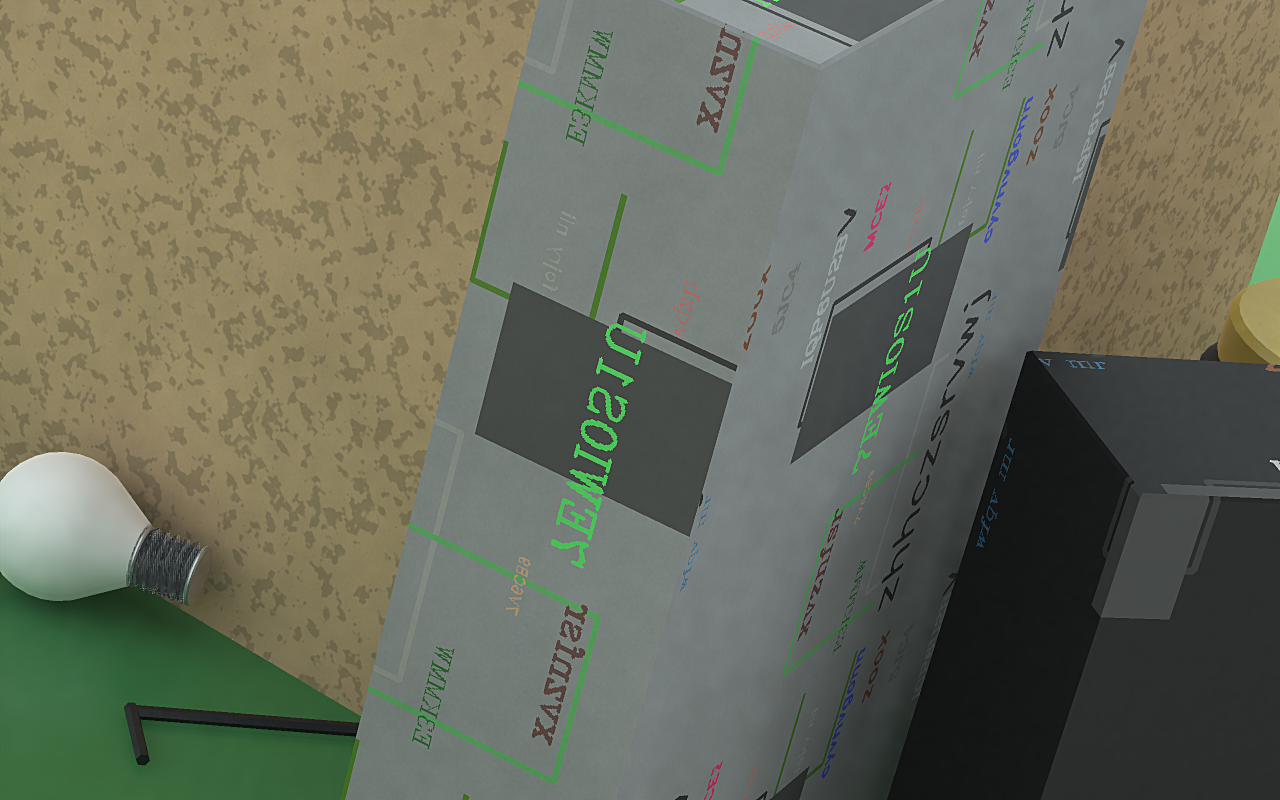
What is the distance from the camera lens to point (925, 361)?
1022 millimetres

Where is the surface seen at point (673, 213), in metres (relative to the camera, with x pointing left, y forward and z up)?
(-0.007, 0.908, 0.036)

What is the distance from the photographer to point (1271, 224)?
5.335 feet

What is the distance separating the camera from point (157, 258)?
119.4 centimetres

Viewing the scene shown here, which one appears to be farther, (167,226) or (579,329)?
(167,226)

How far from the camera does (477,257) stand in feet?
3.061

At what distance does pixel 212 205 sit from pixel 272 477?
0.072 meters

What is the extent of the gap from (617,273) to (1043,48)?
13.5 centimetres

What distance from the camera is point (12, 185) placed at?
1.216 metres

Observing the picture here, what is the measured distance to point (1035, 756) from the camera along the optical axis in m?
1.050

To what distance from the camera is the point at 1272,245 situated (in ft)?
5.281

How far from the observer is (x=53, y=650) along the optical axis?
1189 millimetres

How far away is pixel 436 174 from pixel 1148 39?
26.7 cm

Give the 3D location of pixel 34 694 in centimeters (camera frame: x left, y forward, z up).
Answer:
(15.2, 116.9, -7.4)

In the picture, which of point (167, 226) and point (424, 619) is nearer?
point (424, 619)

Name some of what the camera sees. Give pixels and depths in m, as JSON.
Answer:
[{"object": "hex key", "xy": [224, 720], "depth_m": 1.175}]

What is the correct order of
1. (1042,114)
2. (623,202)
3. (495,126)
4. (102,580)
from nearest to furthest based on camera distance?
1. (623,202)
2. (1042,114)
3. (495,126)
4. (102,580)

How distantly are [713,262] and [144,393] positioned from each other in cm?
33.5
